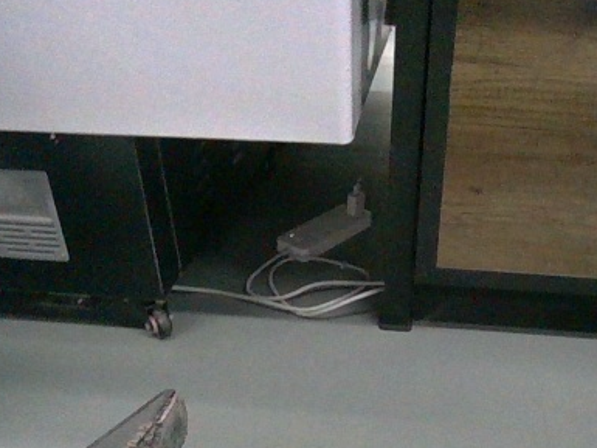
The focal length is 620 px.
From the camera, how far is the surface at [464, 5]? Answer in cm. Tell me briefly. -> The distance between the lens and the surface at [464, 5] is 77.5 cm.
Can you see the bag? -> no
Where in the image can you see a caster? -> [157, 320]
